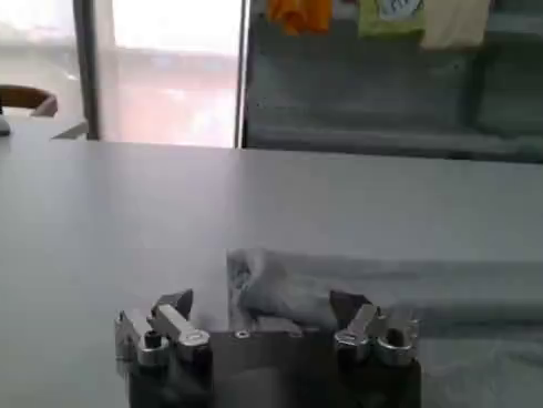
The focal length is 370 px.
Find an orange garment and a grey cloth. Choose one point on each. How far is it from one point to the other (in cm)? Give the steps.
Orange garment: pixel (304, 16), depth: about 100.6 cm
Grey cloth: pixel (506, 314), depth: about 25.4 cm
Difference in the image plane: about 59.8 cm
Depth difference = 100.6 - 25.4 = 75.2 cm
Straight-line distance = sqrt(difference in the image plane^2 + depth difference^2) = sqrt(59.8^2 + 75.2^2) = 96.1 cm
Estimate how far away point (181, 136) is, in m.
1.77
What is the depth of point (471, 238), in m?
0.36
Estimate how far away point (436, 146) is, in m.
1.15
